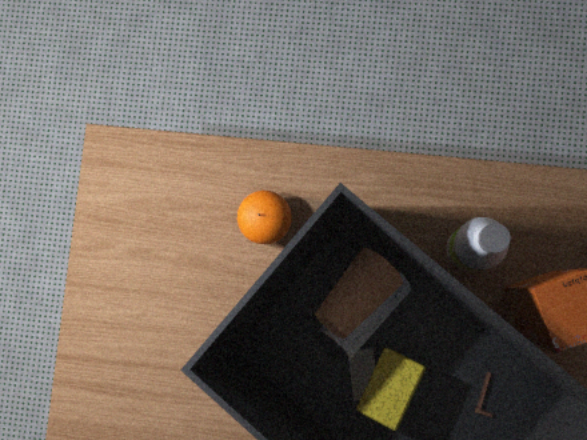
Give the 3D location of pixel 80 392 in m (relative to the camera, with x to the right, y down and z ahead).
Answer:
(-0.296, 0.241, 0.959)

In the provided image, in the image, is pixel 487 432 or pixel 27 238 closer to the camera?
pixel 487 432

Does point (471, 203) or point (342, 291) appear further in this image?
point (471, 203)

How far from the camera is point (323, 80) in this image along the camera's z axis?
1.59 meters

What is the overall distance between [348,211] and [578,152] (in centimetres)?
84.4

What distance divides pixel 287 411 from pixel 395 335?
17.7cm

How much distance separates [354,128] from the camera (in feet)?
5.15

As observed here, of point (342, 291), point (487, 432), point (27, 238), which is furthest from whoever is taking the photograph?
point (27, 238)

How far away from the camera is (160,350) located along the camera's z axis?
949 millimetres

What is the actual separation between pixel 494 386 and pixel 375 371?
6.53 inches

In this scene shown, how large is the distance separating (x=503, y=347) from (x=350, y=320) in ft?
0.78

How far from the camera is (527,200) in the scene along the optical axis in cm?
89.8

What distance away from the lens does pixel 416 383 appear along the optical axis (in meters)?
0.83

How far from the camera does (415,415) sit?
0.89m

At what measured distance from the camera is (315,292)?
3.029ft

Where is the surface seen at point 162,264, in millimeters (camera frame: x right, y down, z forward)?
(-183, 63, 960)

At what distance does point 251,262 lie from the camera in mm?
943
